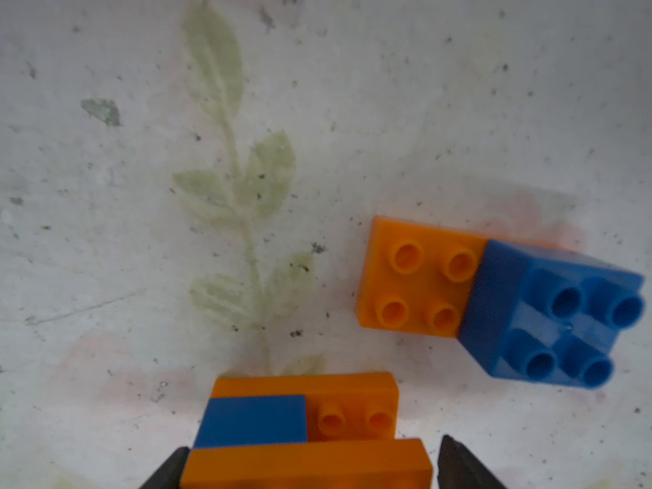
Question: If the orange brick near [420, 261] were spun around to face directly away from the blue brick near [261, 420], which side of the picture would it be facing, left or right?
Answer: right

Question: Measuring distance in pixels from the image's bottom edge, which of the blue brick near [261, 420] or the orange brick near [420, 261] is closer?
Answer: the blue brick

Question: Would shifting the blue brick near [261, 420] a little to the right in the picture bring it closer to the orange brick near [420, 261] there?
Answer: yes

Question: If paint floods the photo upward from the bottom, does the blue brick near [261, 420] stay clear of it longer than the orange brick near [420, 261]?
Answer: no

